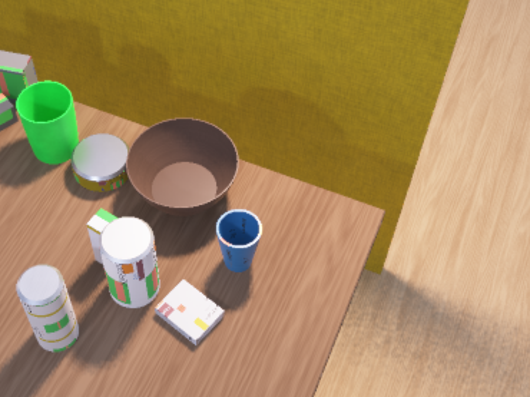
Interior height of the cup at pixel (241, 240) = 7 cm
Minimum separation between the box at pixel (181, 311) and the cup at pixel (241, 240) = 5 cm
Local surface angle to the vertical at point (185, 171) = 90 deg
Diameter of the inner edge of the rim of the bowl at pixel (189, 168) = 15 cm
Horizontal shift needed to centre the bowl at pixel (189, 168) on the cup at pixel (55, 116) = 21 cm
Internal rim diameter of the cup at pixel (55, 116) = 7 cm
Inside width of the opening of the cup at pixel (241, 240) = 5 cm
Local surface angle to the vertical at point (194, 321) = 90 deg
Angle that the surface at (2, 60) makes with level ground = 1 deg
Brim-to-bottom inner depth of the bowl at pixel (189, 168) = 6 cm
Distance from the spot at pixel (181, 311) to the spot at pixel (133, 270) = 10 cm
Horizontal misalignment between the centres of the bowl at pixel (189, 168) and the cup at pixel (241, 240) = 14 cm
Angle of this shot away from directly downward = 35 deg
